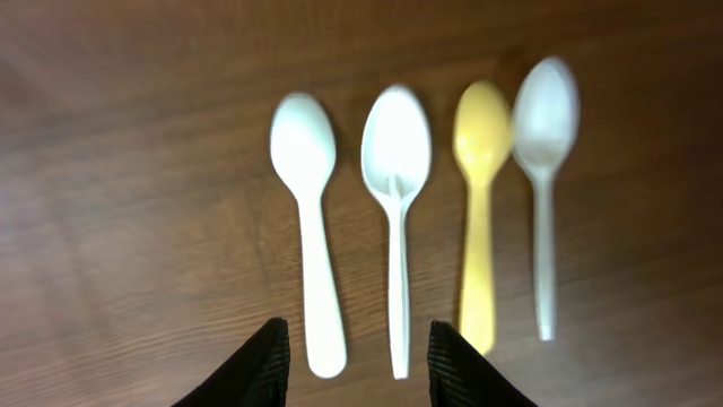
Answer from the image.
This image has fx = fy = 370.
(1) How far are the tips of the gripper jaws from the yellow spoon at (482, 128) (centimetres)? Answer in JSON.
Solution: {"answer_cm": 14.8}
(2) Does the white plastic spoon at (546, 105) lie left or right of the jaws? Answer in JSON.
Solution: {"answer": "right"}
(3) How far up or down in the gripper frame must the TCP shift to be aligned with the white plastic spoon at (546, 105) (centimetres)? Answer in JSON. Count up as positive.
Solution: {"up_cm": 3.6}
